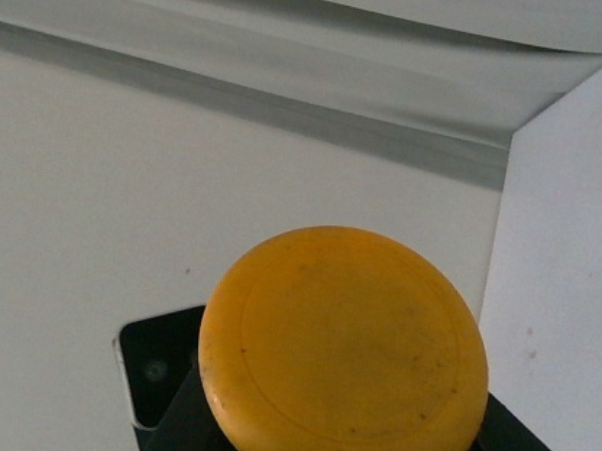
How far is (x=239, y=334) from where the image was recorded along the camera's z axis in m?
0.07

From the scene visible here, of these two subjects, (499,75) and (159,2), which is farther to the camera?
(499,75)

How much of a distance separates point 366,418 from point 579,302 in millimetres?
605

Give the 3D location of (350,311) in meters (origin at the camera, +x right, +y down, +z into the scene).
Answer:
(0.006, 0.011, 0.074)

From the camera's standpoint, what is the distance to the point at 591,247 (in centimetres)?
60.8

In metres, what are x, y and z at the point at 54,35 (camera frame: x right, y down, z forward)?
(-0.345, -0.267, 0.768)

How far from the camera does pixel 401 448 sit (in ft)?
0.22

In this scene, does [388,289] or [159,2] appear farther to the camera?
[159,2]

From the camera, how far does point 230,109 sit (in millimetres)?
830

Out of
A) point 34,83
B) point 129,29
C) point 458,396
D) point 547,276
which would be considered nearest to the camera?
point 458,396

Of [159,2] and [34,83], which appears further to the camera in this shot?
[34,83]

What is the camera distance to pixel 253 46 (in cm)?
71.3

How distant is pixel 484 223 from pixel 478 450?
2.688 ft

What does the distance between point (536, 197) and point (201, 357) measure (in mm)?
744

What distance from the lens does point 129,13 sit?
2.229 feet

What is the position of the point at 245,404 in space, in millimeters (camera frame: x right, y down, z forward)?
(-7, 21, 67)

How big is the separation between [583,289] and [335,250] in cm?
59.5

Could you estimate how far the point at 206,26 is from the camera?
683 mm

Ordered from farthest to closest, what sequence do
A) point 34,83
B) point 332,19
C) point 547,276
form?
point 34,83 > point 547,276 > point 332,19

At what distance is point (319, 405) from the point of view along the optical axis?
68mm

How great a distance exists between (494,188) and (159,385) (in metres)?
0.75

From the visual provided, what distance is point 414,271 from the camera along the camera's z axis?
0.08m

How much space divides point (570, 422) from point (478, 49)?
0.39m
